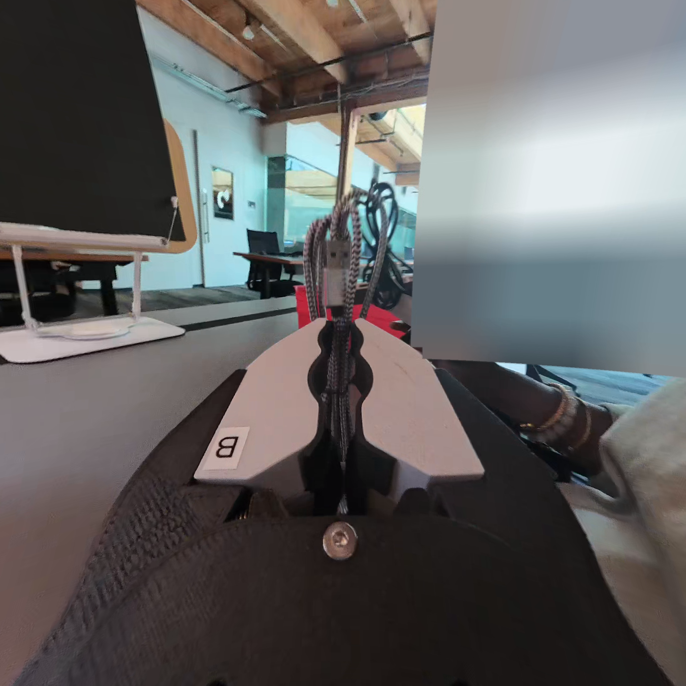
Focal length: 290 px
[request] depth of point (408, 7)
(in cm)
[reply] Around 293.4 cm.
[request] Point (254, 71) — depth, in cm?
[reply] The depth is 434.9 cm.
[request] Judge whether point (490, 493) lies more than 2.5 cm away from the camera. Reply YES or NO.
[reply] YES.
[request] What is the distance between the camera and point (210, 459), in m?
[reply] Looks like 0.067 m.
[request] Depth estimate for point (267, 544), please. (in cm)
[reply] Roughly 4.9 cm from the viewpoint.
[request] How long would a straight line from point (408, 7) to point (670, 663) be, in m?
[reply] Around 4.564 m.
